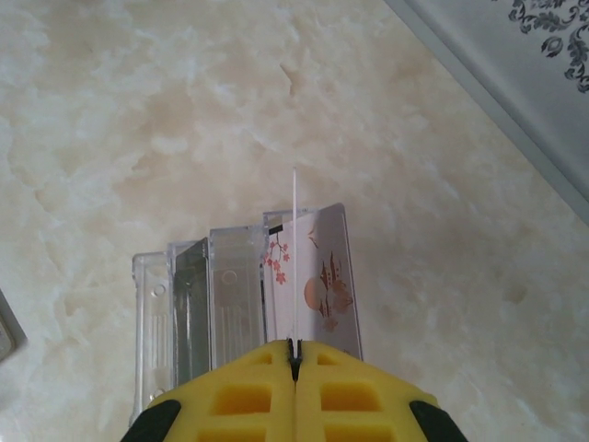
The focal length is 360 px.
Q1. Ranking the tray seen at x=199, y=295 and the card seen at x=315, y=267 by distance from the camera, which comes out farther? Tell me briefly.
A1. Probably the tray.

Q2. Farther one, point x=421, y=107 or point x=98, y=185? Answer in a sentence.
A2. Point x=421, y=107 is more distant.

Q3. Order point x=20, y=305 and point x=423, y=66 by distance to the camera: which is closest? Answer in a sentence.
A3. I'd say point x=20, y=305.

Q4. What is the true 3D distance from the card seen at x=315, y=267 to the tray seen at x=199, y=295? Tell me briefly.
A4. Around 60 millimeters.

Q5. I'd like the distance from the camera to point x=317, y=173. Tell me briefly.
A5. Around 260 millimeters.

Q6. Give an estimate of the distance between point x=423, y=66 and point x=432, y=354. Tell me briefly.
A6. About 221 millimeters, straight-line.

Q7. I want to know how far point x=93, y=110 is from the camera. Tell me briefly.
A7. Roughly 257 millimeters.

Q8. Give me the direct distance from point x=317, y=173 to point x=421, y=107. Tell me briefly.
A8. Close to 103 millimeters.

